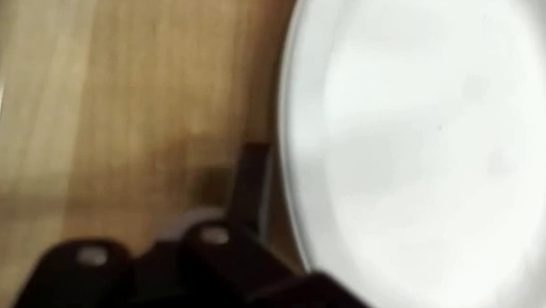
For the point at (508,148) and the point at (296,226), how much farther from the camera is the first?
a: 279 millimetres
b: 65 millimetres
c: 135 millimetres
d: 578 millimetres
b
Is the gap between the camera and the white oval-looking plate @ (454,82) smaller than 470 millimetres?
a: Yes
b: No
a
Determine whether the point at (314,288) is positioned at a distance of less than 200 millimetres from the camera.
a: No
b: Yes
b
